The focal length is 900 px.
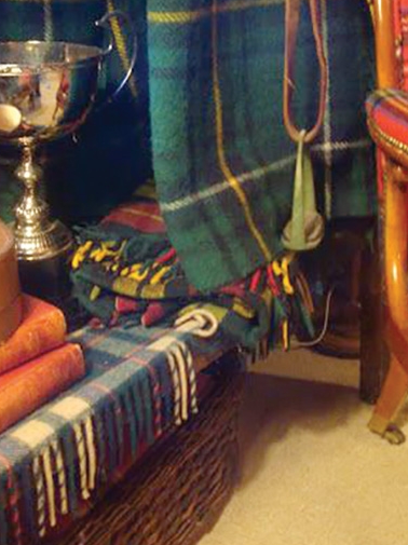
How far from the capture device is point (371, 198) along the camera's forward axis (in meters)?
1.39

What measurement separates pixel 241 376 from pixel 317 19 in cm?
54

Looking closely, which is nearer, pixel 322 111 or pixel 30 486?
pixel 30 486

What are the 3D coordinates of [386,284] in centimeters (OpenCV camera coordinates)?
(25, 2, 121)

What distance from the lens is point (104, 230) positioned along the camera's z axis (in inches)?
51.7

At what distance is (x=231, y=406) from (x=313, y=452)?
27 cm

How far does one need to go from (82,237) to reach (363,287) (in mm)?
531

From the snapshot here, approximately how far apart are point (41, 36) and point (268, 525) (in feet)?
2.63

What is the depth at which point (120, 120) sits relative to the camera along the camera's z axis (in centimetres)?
143

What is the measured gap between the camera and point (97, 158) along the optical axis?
1419mm

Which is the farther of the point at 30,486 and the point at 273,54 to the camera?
the point at 273,54

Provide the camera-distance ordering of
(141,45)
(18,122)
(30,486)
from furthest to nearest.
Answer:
(141,45), (18,122), (30,486)

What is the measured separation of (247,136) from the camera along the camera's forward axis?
122 cm

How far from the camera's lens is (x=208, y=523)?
4.51ft

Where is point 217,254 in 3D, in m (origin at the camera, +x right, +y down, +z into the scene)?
(0.02, -0.02, 1.17)

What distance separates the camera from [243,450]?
1.55m

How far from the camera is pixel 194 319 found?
119 centimetres

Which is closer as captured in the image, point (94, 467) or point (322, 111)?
point (94, 467)

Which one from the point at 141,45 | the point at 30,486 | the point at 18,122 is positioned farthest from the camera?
the point at 141,45

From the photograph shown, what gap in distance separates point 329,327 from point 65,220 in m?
0.65

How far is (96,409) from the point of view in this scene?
3.38 feet

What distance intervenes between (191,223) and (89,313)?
0.74 ft

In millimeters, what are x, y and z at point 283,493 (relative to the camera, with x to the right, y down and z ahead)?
(127, 352, 1452)
